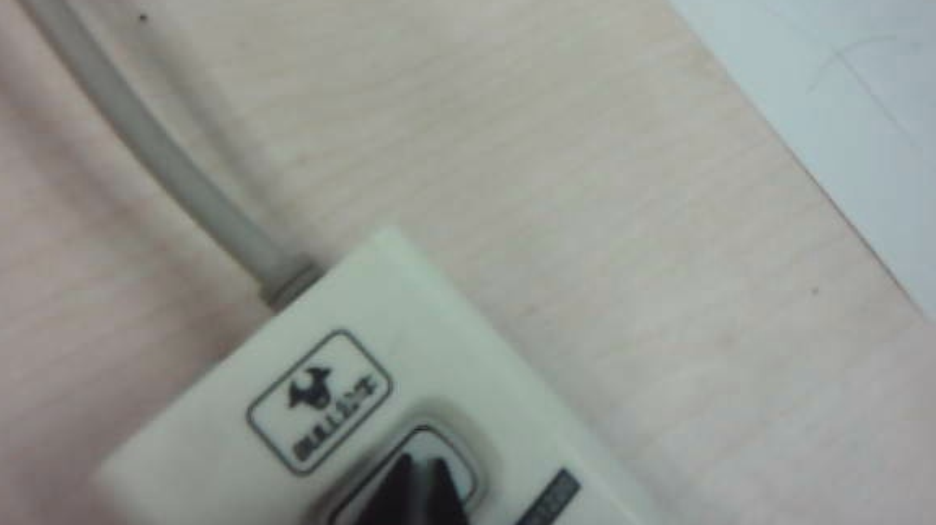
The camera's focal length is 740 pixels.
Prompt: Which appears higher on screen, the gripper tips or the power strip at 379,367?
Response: the power strip at 379,367

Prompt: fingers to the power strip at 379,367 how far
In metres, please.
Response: 0.018

